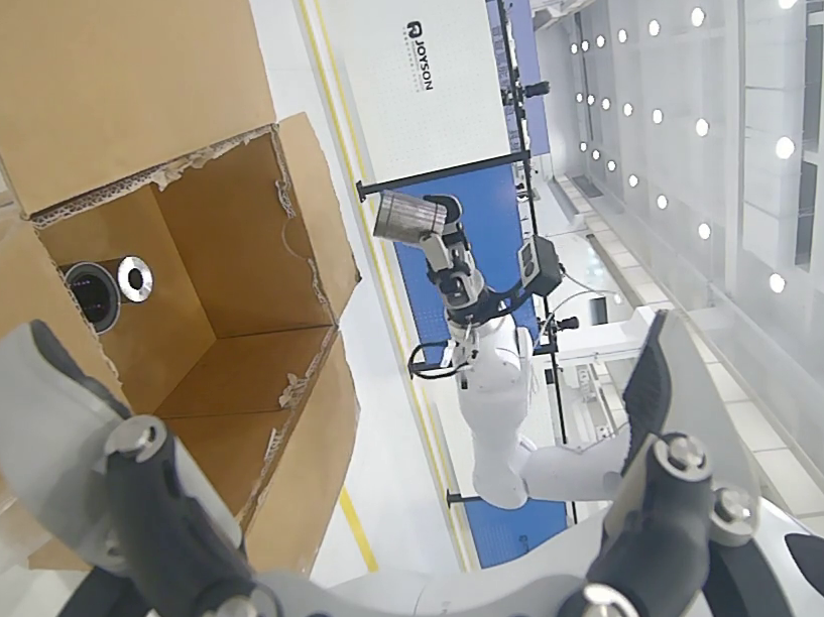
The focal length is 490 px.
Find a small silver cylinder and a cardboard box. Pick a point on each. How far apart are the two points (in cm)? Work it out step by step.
Small silver cylinder: pixel (403, 218), depth ≈ 51.4 cm
Cardboard box: pixel (112, 63), depth ≈ 23.7 cm
Difference in the image plane ≈ 14.1 cm
Depth difference = 51.4 − 23.7 = 27.7 cm
Straight-line distance = √(difference in the image plane² + depth difference²) = √(14.1² + 27.7²) = 31.1 cm
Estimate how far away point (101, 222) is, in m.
0.420
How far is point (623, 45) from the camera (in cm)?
744.8
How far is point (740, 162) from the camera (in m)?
5.925
